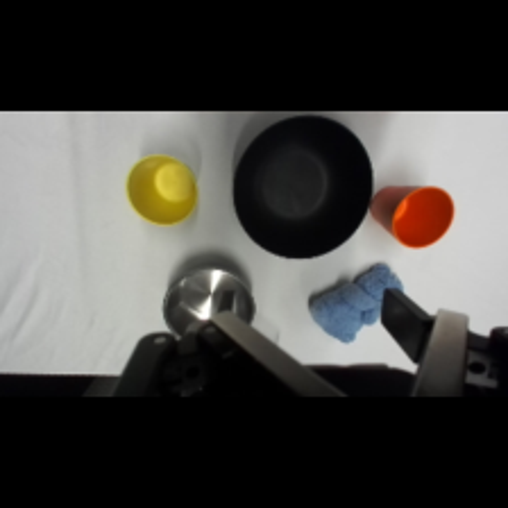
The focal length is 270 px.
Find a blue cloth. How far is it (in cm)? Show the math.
Position in the image: (345, 311)
Opposite edges: (325, 327), (389, 270)
Apparent size = sqrt((389 - 325)^2 + (327 - 270)^2) = 86 px
Actual size ≈ 13.5 cm
Depth = focal length * actual size / apparent size = 270 * 13.5 / 86 = 42.4 cm
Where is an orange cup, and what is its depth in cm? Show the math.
Position in the image: (418, 218)
Opposite edges: (410, 245), (414, 189)
Apparent size = sqrt((414 - 410)^2 + (245 - 189)^2) = 56 px
Actual size ≈ 8.1 cm
Depth = focal length * actual size / apparent size = 270 * 8.1 / 56 = 39.1 cm
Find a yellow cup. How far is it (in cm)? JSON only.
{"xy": [162, 189], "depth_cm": 38.0}
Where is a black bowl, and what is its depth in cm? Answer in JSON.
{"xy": [305, 187], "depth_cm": 39.4}
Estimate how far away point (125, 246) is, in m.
0.41
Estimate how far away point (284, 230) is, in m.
0.40
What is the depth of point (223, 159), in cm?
37.5
